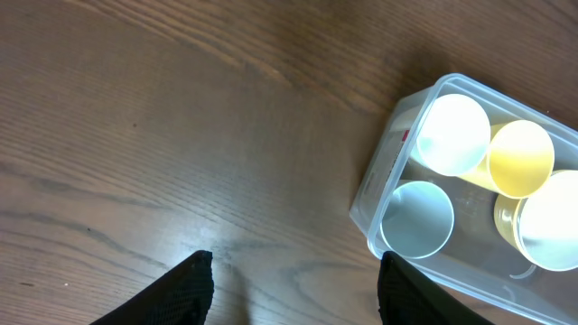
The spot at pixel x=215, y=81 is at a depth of 33.3 centimeters.
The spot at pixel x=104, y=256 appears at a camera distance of 33.8 centimeters.
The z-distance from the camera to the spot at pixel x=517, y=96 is 37.7 centimeters.
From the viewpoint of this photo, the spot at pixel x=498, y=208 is 37.3 centimeters away.
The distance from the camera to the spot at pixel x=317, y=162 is 35.6 centimeters.
